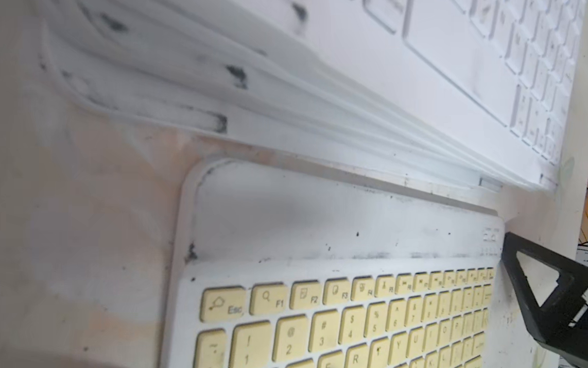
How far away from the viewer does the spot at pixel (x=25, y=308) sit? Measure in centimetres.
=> Maybe 7.9 cm.
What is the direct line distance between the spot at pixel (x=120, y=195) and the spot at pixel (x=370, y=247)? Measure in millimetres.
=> I'd say 98 mm.
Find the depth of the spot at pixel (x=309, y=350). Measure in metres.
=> Approximately 0.127 m.
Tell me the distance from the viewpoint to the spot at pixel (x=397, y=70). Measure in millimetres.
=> About 92 mm.
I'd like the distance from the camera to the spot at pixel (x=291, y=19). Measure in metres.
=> 0.069 m from the camera.
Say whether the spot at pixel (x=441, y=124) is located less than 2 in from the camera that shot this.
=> no
